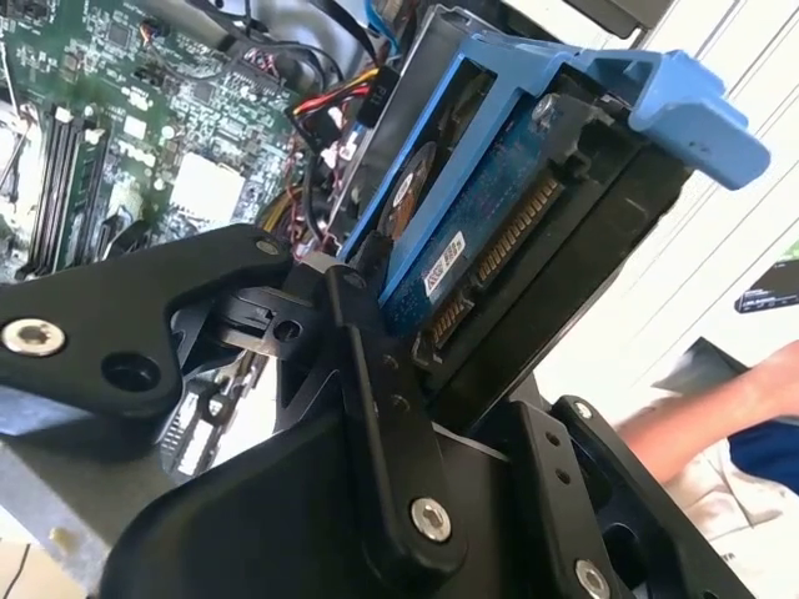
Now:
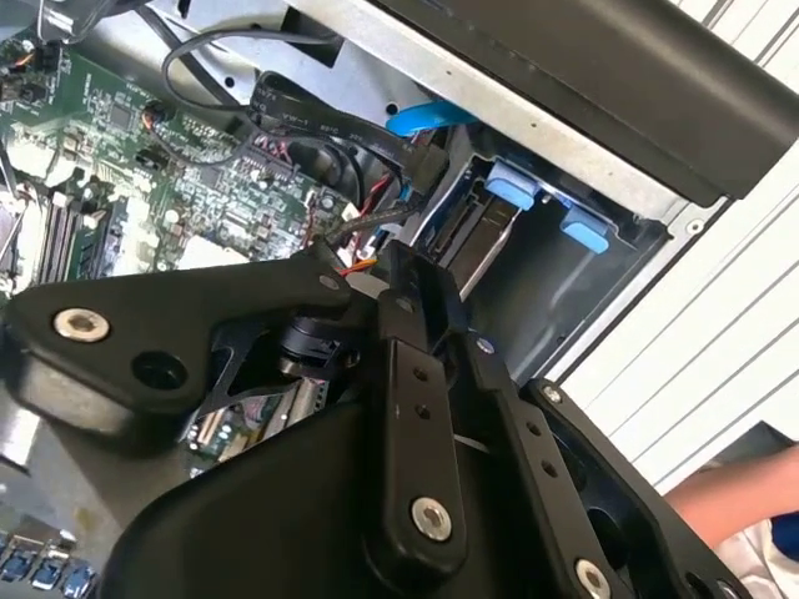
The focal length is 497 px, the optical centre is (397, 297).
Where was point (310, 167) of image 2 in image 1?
[295, 82]
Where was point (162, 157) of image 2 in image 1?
[158, 75]
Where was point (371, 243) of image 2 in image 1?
[353, 141]
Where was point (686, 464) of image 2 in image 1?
[647, 375]
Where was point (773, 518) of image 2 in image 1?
[730, 437]
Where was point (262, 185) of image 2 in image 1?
[252, 99]
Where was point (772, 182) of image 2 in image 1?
hidden
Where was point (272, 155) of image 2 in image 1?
[261, 69]
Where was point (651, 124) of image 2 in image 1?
out of view
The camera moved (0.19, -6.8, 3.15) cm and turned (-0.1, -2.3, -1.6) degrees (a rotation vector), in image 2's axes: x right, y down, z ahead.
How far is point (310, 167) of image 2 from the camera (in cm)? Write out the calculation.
Same point in image 1: (295, 82)
Lens distortion: small
Without the rotation = (295, 82) rotated by (0.1, 2.3, 1.6) degrees = (322, 80)
Parallax in y = 80 - 167 = -87 px
Pixels from centre = 80 - 297 = -217 px
Depth = (focal length × move down - pixels from centre × move ahead) / parallax = (497 × (-6.8) - (-217) × 3.15) / (-87) = (-3379.6 - (-683.55)) / (-87) = -2696.05 / (-87) = 31.0 cm
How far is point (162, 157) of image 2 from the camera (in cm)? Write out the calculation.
Same point in image 1: (158, 75)
Lens distortion: small
Without the rotation = (158, 75) rotated by (0.1, 2.3, 1.6) degrees = (188, 72)
Parallax in y = 72 - 157 = -85 px
Pixels from centre = 72 - 297 = -225 px
Depth = (focal length × move down - pixels from centre × move ahead) / parallax = (497 × (-6.8) - (-225) × 3.15) / (-85) = (-3379.6 - (-708.75)) / (-85) = -2670.85 / (-85) = 31.4 cm
